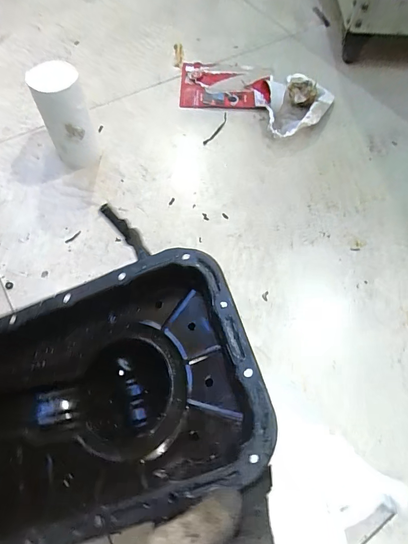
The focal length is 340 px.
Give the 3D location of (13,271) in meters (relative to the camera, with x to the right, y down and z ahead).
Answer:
(-0.282, 0.000, 0.499)

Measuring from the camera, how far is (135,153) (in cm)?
61.9

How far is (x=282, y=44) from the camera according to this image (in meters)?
0.836

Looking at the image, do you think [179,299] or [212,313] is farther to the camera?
[179,299]

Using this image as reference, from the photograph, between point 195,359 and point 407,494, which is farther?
point 407,494

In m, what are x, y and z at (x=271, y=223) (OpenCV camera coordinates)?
(0.111, -0.080, 0.556)

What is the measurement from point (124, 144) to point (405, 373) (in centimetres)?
58.7

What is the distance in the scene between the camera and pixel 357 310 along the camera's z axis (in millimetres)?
495

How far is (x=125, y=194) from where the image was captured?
1.919ft

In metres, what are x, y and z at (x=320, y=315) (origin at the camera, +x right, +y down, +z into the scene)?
(0.165, 0.062, 0.480)

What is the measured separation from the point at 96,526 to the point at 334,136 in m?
0.694

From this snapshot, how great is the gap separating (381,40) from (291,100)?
0.909 ft

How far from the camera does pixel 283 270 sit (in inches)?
20.38

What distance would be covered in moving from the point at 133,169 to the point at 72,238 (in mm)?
176

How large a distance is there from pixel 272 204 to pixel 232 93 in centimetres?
29.7

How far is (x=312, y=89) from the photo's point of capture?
697 millimetres

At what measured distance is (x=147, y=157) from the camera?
616mm

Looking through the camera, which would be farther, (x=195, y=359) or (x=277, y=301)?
(x=277, y=301)

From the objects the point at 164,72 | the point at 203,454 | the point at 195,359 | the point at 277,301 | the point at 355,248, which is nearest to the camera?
the point at 203,454

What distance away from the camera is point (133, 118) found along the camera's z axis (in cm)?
67.2

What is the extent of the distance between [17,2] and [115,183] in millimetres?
685

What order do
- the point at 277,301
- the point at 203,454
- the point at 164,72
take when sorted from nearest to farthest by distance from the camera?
the point at 203,454 < the point at 277,301 < the point at 164,72

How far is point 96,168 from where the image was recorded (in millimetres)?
585
